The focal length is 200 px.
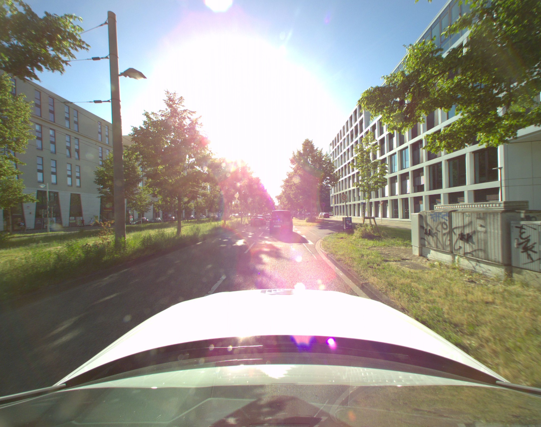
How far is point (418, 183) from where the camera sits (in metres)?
25.4

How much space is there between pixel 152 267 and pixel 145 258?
1.04 meters

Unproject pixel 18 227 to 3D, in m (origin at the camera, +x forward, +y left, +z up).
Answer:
(26.80, 33.93, -2.00)

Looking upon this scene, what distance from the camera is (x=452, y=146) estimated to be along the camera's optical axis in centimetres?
438

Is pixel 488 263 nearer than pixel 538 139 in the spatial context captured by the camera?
Yes

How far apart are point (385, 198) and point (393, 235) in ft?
79.3

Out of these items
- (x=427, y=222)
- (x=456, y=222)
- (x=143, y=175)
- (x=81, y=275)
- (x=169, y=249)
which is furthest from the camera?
(x=143, y=175)

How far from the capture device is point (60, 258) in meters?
5.58

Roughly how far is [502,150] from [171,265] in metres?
23.6

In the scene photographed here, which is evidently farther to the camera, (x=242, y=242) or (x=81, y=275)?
(x=242, y=242)

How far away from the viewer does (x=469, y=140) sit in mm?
4094

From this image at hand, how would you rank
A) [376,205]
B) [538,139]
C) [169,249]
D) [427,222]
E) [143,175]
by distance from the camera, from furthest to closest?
[376,205]
[538,139]
[143,175]
[169,249]
[427,222]

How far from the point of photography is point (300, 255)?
7.25 metres

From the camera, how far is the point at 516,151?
15.3 meters

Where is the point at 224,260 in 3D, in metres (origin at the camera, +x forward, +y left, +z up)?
(6.64, 1.62, -1.57)

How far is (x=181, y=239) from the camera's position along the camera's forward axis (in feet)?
31.6

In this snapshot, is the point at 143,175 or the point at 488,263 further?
the point at 143,175

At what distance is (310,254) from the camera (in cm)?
762

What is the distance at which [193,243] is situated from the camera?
10.4m

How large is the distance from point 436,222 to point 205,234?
11426mm

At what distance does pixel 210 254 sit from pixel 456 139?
780 centimetres

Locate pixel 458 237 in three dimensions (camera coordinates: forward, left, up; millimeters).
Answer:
(5037, -4571, -627)

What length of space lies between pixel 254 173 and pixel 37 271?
28.7 meters
